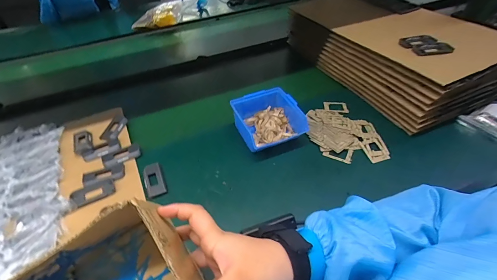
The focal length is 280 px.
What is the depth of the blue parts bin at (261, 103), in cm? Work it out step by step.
Endpoints: (237, 129), (299, 107)
Physical size ≈ 14.1 cm
Apparent size = sqrt((299 - 237)^2 + (129 - 107)^2) = 66 px
Depth = focal length * physical size / apparent size = 280 * 14.1 / 66 = 59.8 cm
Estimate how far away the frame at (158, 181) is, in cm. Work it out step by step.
Endpoints: (148, 164), (158, 196)
Physical size ≈ 6.2 cm
Apparent size = sqrt((158 - 148)^2 + (196 - 164)^2) = 34 px
Depth = focal length * physical size / apparent size = 280 * 6.2 / 34 = 51.1 cm
